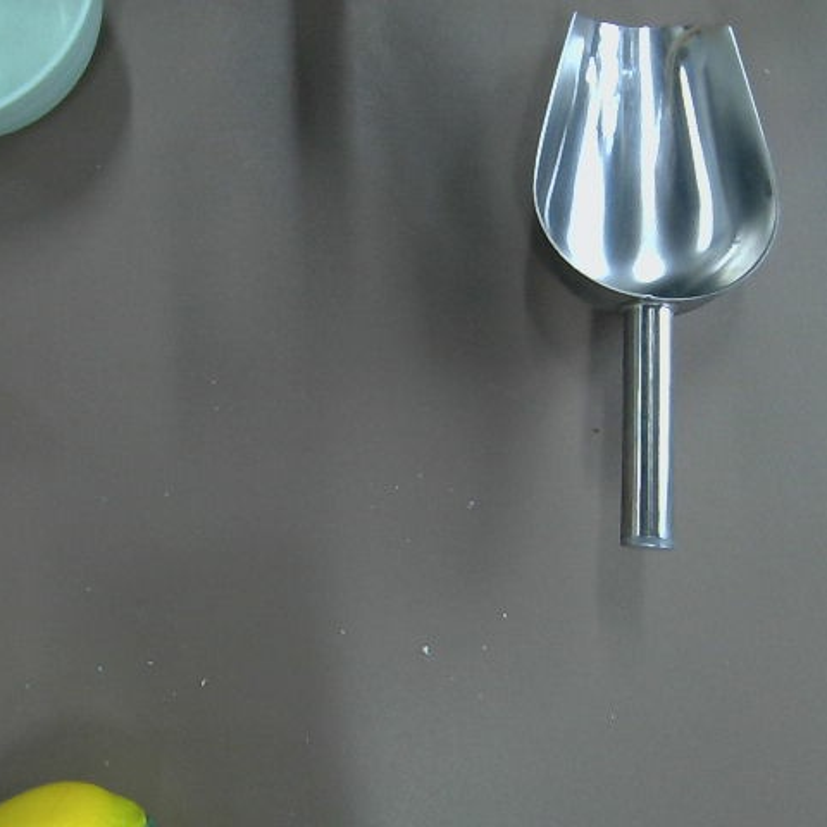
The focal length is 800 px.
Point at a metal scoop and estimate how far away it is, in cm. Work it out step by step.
Position in the image: (655, 181)
Edge pixels: (584, 290), (771, 242)
Apparent size = sqrt((771 - 584)^2 + (290 - 242)^2) = 193 px
Physical size: about 7.4 cm
Distance from the camera = focal length * physical size / apparent size = 800 * 7.4 / 193 = 30.7 cm
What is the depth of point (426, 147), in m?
0.36
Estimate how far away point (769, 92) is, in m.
0.36
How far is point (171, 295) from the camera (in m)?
0.36
